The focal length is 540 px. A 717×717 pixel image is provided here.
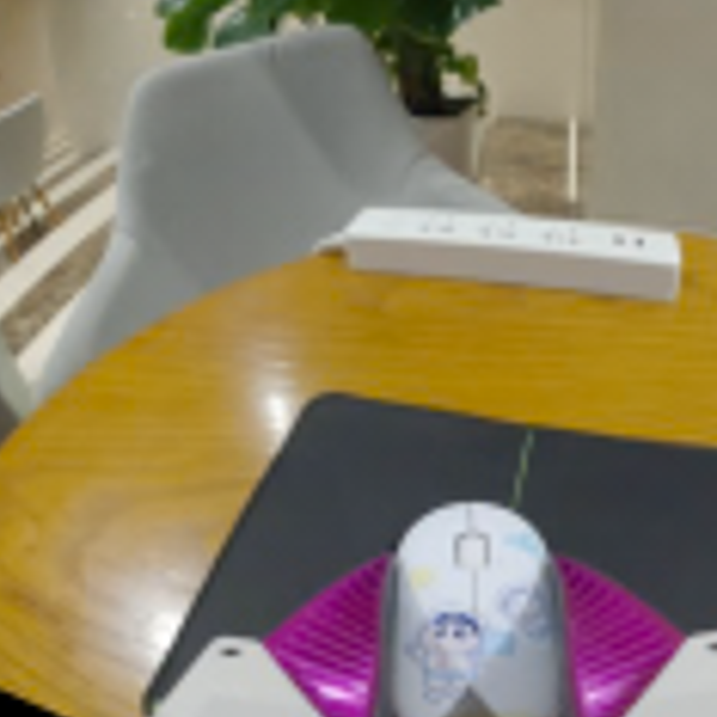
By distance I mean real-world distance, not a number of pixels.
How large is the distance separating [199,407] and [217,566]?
111mm

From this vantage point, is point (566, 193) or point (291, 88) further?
point (566, 193)

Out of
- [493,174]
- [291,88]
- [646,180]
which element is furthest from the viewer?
[493,174]

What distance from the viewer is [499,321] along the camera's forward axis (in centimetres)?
32.0

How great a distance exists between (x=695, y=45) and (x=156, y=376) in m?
0.747

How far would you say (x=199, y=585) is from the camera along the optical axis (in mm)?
219

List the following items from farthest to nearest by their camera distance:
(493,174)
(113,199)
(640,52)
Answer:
(113,199) > (493,174) > (640,52)

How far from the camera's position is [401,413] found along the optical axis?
27.4 centimetres

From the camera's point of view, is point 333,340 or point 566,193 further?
point 566,193

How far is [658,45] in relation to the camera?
55.2 cm

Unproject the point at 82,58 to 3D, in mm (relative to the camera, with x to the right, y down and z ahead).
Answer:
(-2745, -2673, 3831)

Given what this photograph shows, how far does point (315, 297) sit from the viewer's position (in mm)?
377

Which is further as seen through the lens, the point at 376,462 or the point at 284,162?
the point at 284,162

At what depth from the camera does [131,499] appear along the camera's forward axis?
0.263 metres

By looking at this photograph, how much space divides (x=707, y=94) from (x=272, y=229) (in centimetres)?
74.7

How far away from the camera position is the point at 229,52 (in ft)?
2.808

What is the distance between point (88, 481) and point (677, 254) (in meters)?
0.392

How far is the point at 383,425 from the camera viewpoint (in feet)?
0.885

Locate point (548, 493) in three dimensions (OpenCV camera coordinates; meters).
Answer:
(0.082, 0.060, 0.221)

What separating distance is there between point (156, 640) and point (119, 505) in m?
0.084

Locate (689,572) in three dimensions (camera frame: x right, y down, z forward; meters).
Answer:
(0.128, 0.089, 0.173)

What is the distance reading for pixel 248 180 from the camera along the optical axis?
35.99 inches

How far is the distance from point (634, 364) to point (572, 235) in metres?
0.105
